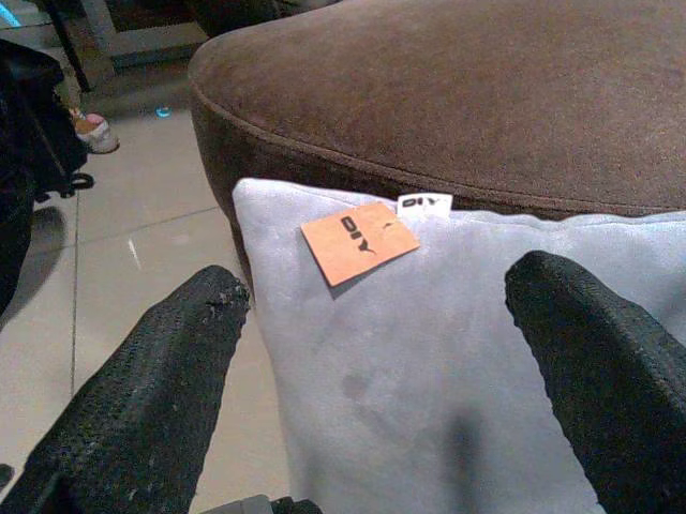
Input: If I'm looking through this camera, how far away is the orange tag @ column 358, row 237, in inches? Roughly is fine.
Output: About 9 in from the camera.
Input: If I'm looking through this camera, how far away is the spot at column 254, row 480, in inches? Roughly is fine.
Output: About 20 in from the camera.
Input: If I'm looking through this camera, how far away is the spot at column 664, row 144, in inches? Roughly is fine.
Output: About 10 in from the camera.
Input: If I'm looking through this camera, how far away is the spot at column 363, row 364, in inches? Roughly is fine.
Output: About 9 in from the camera.
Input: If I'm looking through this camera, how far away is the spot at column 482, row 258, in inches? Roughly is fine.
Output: About 9 in from the camera.
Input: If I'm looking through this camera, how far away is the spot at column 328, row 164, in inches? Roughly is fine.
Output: About 12 in from the camera.
